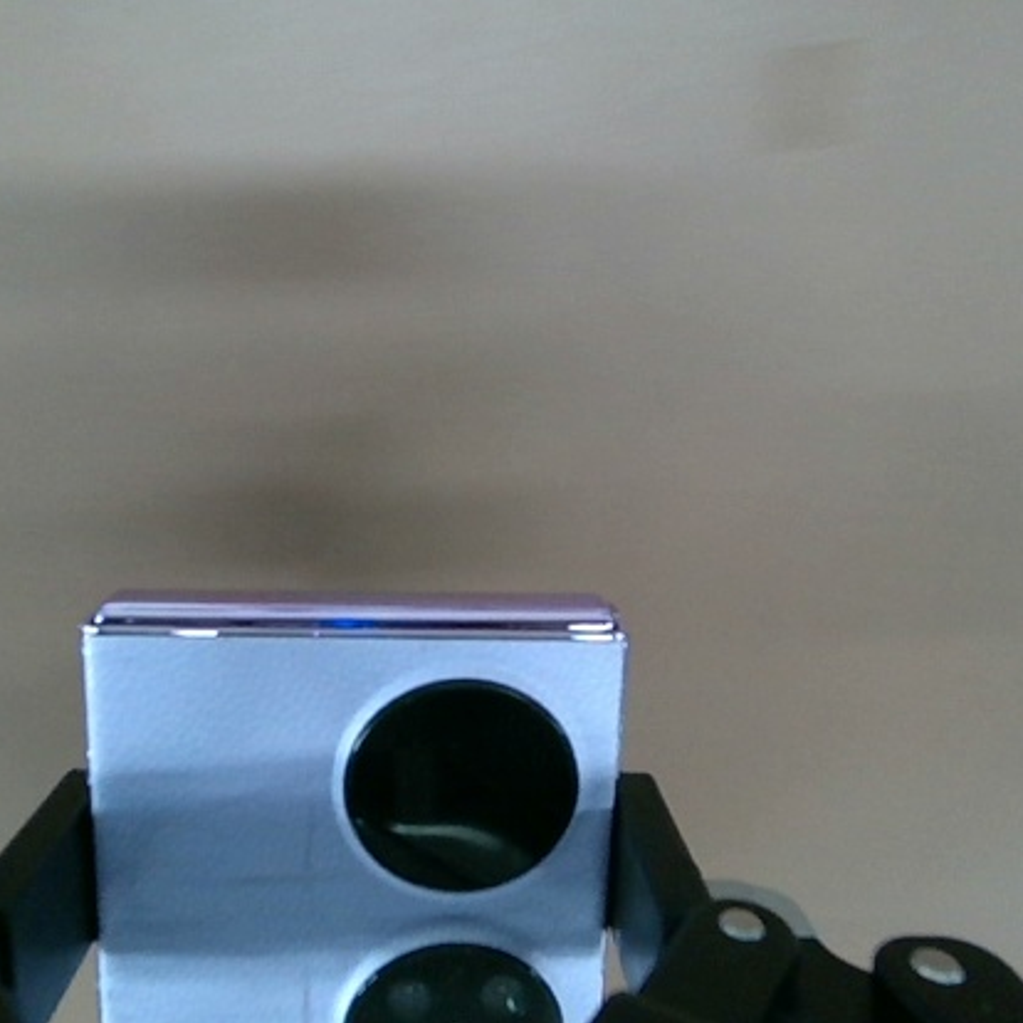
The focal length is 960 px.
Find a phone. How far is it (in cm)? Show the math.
Location: (354, 791)
Endpoints: (92, 809), (611, 809)
Size in pixels = 611 - 92 = 519 px
True size ~ 7.2 cm
Distance = focal length * true size / size in pixels = 960 * 7.2 / 519 = 13.3 cm
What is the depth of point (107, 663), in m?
0.13
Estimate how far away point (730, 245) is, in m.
0.30
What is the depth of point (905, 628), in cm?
34.9
